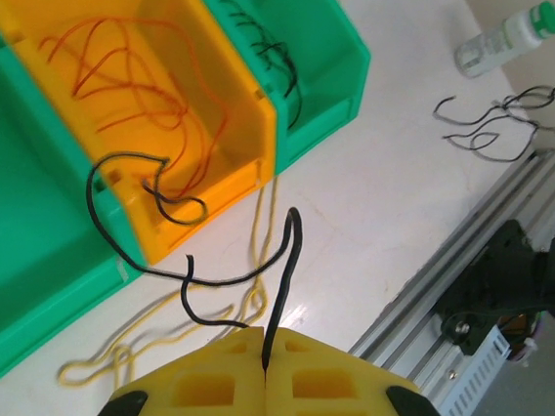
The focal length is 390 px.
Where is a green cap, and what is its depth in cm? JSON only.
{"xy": [545, 16], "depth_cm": 43.5}
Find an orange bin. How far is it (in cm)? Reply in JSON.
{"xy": [133, 60], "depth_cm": 30.7}
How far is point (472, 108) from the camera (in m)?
0.518
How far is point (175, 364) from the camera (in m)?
0.073
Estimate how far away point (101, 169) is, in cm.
20.6
